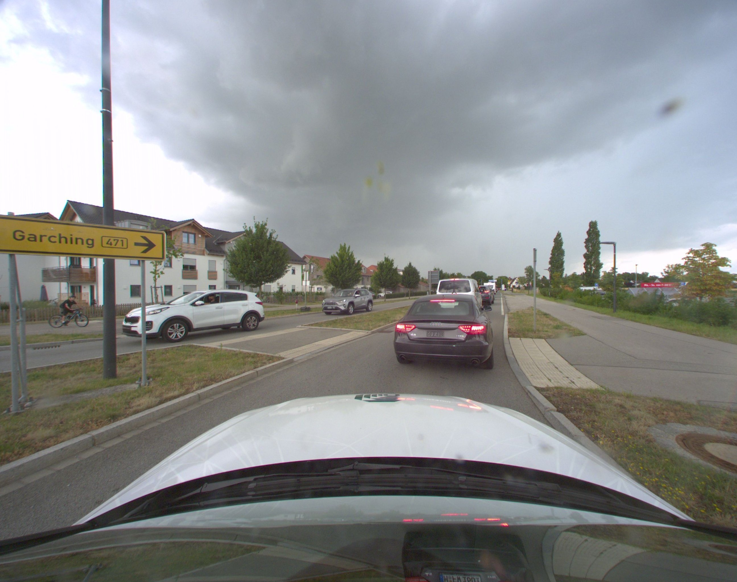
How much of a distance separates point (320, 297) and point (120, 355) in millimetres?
38083

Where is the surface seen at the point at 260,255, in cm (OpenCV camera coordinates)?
(-820, -240, 1997)

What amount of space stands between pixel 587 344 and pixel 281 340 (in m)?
8.12

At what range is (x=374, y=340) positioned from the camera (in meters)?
8.42

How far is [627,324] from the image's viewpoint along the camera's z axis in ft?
35.3

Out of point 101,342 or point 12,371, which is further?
point 101,342

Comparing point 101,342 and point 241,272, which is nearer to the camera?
point 101,342

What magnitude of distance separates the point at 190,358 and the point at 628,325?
14.3 meters

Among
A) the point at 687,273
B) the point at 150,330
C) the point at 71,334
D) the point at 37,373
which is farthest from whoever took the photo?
the point at 687,273

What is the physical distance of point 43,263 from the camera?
29.2 meters

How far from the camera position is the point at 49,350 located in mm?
7733

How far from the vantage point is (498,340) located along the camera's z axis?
784 cm

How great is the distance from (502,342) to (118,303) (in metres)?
31.2

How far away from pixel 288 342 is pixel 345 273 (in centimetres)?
2198

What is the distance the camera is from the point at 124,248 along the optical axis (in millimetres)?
4031

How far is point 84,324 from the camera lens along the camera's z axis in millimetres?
13689

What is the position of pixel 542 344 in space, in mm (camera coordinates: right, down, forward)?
(4241, 1373, 6904)

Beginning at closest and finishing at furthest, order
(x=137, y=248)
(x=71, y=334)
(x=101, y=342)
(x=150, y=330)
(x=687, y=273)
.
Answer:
(x=137, y=248) < (x=150, y=330) < (x=101, y=342) < (x=71, y=334) < (x=687, y=273)

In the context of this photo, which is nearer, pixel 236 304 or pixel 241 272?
pixel 236 304

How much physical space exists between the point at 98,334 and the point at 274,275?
10.4 meters

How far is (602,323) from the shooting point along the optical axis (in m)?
11.0

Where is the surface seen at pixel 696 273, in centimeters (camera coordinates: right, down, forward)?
(1998, -97, 1709)

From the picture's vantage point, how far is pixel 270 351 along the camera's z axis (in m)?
6.83
